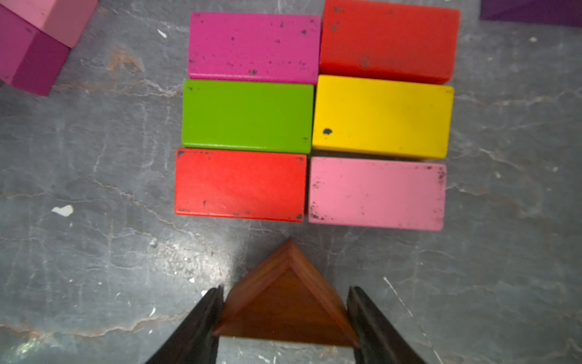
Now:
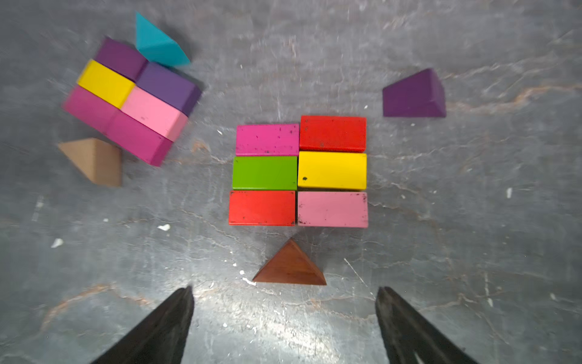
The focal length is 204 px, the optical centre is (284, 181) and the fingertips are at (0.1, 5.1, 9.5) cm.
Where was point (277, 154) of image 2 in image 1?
[274, 79]
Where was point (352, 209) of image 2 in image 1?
[416, 196]
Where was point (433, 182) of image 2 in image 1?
[555, 152]
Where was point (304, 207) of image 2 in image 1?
[323, 188]
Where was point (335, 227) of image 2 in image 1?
[379, 227]
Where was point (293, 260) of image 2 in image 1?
[297, 300]
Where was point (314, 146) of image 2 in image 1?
[350, 66]
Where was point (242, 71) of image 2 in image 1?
out of view
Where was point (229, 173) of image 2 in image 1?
[179, 115]
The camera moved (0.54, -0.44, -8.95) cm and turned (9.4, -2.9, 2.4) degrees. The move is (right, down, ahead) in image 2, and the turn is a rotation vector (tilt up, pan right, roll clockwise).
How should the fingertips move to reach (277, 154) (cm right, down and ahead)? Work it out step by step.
In image 1: (274, 79)
Lens distortion: small
Corrected for the turn = (274, 79) rotated by (-9.4, 2.9, -2.4) degrees = (281, 118)
Disparity in y = 118 - 154 = -36 px
Pixels from centre = 118 - 181 = -63 px
Depth = (focal length × move down - pixels from centre × move ahead) / disparity = (204 × (-0.44) - (-63) × (-8.95)) / (-36) = (-89.76 - 563.85) / (-36) = -653.61 / (-36) = 18.2 cm
Right of the camera ≈ -0.6 cm
Down from the camera ≈ -2.2 cm
From the fingertips = (right, down, depth) - fingertips = (-0.6, -2.2, 18.2) - (0.1, 5.1, 9.5) = (-0.7, -7.3, 8.7) cm
Would the fingertips close on that exact spot? no
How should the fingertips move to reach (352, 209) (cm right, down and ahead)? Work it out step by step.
In image 1: (416, 196)
Lens distortion: small
Corrected for the turn = (416, 196) rotated by (-9.4, 2.9, -2.4) degrees = (436, 225)
Disparity in x = 436 - 352 = 84 px
Pixels from centre = 436 - 284 = 152 px
Depth = (focal length × move right - pixels from centre × move ahead) / disparity = (204 × 0.54 - 152 × (-8.95)) / 84 = (110.16 - (-1360.4)) / 84 = 1470.56 / 84 = 17.5 cm
Right of the camera = (x - centre x) × depth / focal length = (352 - 284) × 17.5 / 204 = 5.8 cm
Down from the camera = (y - centre y) × depth / focal length = (209 - 181) × 17.5 / 204 = 2.4 cm
From the fingertips = (right, down, depth) - fingertips = (5.8, 2.4, 17.5) - (0.1, 5.1, 9.5) = (5.7, -2.7, 8.0) cm
Would the fingertips close on that exact spot? no
